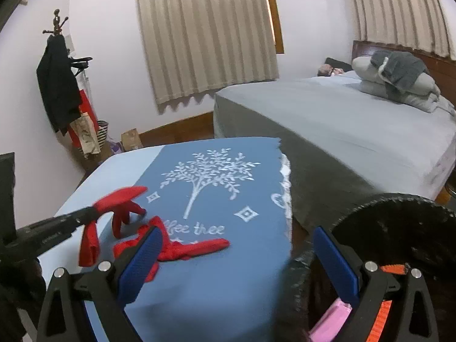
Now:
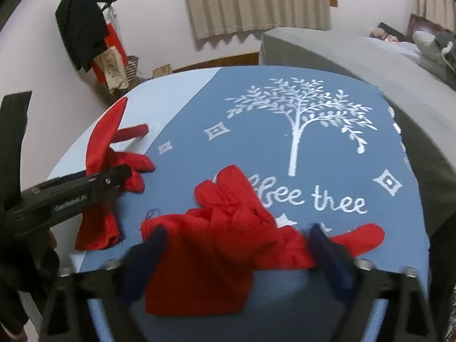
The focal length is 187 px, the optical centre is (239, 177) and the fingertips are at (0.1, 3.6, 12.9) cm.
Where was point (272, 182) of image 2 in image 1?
[175, 223]
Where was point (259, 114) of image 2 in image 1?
[179, 183]
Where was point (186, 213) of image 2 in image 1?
[129, 240]
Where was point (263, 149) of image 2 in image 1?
[174, 206]
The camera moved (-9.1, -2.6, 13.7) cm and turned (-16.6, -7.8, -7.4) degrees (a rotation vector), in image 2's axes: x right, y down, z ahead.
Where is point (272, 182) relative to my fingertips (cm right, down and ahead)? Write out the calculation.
In image 1: (175, 223)
Lens distortion: too large to triangulate
Estimated depth ≈ 15.5 cm
Right of the camera = (x − centre x) × depth / focal length = (272 − 239) × 15.5 / 187 = 2.7 cm
Down from the camera = (y − centre y) × depth / focal length = (182 − 177) × 15.5 / 187 = 0.4 cm
From the fingertips = (right, down, depth) − fingertips = (2.7, 0.4, 15.5) − (0.1, 3.6, 12.9) = (2.6, -3.2, 2.6) cm
Between the fingers? no
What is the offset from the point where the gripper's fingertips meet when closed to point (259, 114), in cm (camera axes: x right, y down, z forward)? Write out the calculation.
In image 1: (179, 183)
Lens distortion: too large to triangulate
Estimated depth ≈ 22.2 cm
Right of the camera ≈ 2.6 cm
Down from the camera ≈ -7.8 cm
From the fingertips = (right, down, depth) − fingertips = (2.6, -7.8, 22.2) − (0.1, 3.6, 12.9) = (2.5, -11.4, 9.3) cm
Between the fingers? no
